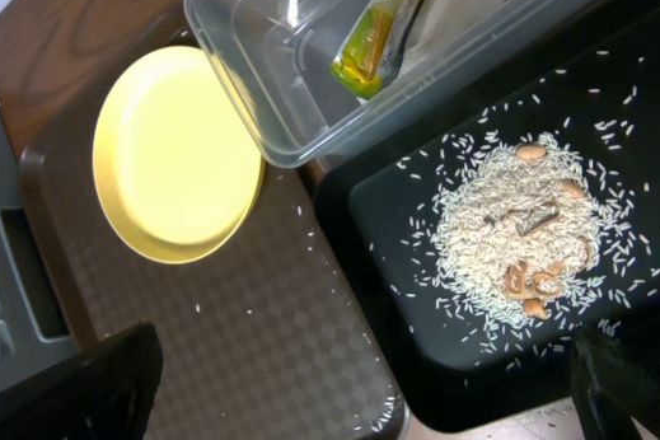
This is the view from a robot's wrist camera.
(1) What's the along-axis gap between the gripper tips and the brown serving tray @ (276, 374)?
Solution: ~18.2 centimeters
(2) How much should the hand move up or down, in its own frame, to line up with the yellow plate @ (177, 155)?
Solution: 3.9 centimeters down
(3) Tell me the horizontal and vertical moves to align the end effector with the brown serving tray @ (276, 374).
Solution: 6.9 centimeters to the left, 19.6 centimeters down
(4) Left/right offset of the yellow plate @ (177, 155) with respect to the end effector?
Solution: 16.6 centimeters to the left
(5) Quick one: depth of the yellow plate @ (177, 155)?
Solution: ~37.1 centimeters
